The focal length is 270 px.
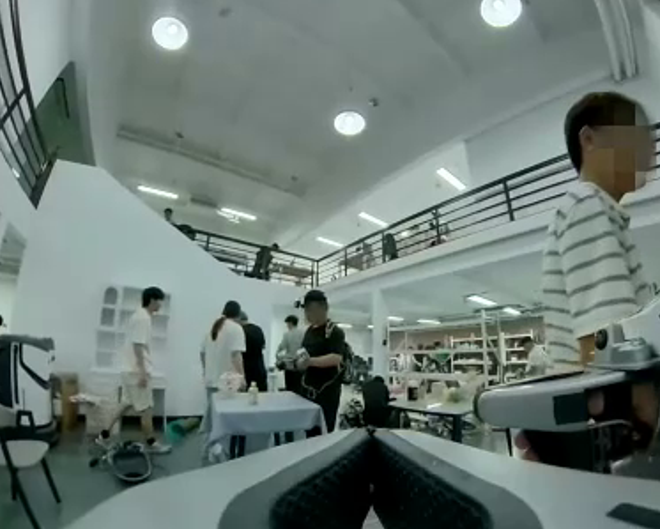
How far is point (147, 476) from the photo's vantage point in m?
1.81

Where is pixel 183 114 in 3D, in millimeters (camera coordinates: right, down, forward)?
(-3509, -3584, 5765)

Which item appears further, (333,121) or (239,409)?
(333,121)

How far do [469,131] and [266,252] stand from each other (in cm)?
592.5

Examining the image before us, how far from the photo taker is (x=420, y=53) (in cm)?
445.4

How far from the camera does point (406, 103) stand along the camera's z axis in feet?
18.26

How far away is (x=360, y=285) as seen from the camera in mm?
6288

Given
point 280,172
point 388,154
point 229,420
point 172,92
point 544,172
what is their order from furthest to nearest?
point 280,172
point 388,154
point 172,92
point 544,172
point 229,420

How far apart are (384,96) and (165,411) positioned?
7334mm

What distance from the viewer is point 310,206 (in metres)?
9.18

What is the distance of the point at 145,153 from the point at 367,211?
6.76 m

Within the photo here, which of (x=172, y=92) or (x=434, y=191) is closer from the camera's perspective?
(x=172, y=92)

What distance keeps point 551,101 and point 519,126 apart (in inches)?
31.36

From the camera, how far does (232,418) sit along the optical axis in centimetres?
159.5

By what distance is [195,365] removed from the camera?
13.849 feet

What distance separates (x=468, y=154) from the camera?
501.1cm

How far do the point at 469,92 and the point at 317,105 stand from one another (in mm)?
3338

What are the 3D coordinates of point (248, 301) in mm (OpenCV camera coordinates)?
(-1666, 732, 5391)

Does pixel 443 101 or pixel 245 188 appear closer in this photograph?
pixel 443 101

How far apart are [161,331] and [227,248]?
12.075ft

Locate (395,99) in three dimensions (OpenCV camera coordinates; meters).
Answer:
(1.361, -3.747, 5.523)

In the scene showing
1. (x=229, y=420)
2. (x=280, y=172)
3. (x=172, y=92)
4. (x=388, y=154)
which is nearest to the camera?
(x=229, y=420)

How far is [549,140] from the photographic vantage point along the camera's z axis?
3604 mm
